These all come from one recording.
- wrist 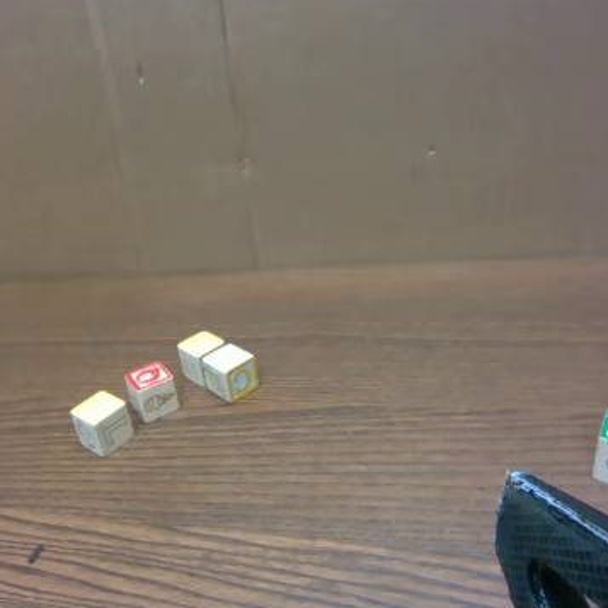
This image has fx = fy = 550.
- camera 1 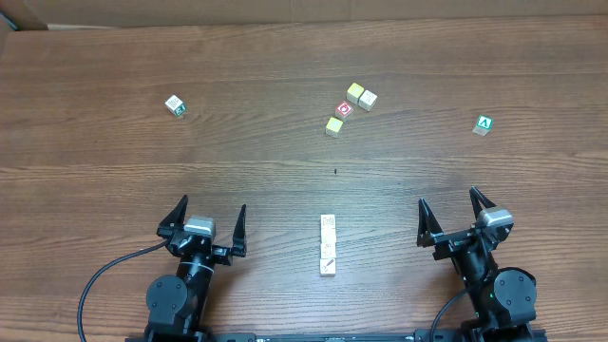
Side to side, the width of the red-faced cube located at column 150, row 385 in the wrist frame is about 0.03 m.
